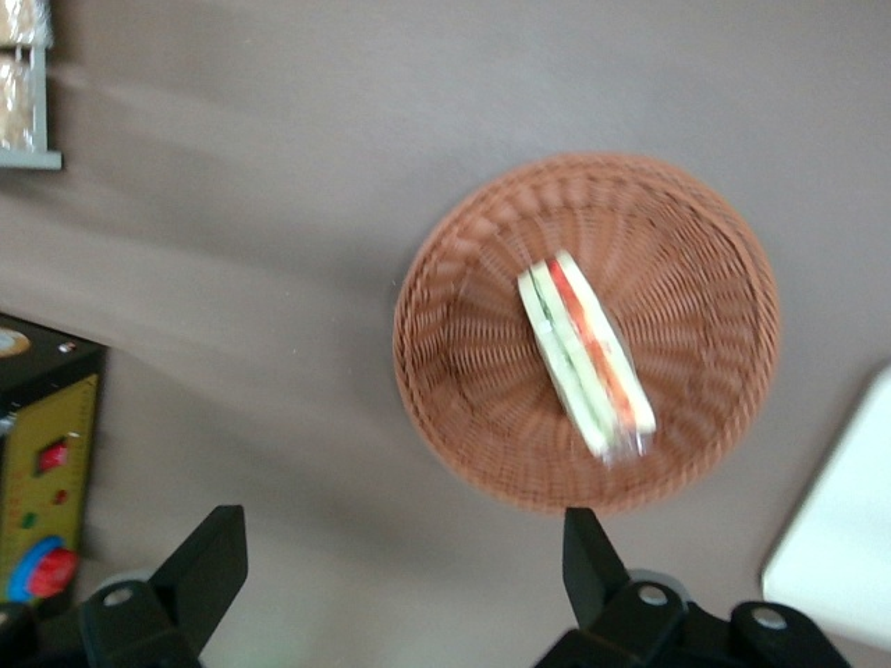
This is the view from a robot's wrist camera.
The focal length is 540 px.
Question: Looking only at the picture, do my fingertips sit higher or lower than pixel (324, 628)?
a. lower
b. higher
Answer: b. higher

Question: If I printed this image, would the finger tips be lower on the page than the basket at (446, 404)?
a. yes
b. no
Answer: a. yes

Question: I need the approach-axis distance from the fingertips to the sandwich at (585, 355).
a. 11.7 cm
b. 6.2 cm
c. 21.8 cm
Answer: c. 21.8 cm

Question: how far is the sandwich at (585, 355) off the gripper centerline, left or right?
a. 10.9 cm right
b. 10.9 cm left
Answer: a. 10.9 cm right

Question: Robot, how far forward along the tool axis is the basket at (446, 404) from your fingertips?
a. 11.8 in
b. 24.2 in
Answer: a. 11.8 in

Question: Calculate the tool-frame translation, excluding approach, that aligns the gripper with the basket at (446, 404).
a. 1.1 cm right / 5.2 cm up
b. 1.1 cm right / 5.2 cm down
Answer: b. 1.1 cm right / 5.2 cm down

